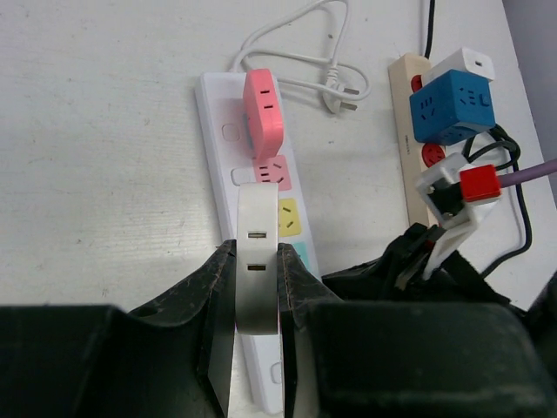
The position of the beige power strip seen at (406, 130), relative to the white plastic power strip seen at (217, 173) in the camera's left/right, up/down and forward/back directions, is 0.211 metres right, 0.067 metres up and 0.119 metres forward.
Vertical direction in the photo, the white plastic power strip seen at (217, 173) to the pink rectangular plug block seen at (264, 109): up.
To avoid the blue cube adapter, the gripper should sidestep left.
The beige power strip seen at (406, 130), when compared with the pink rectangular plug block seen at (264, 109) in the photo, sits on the right.
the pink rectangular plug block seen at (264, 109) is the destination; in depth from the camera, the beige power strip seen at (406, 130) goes closer
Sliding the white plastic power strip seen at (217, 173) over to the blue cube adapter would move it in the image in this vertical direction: up.
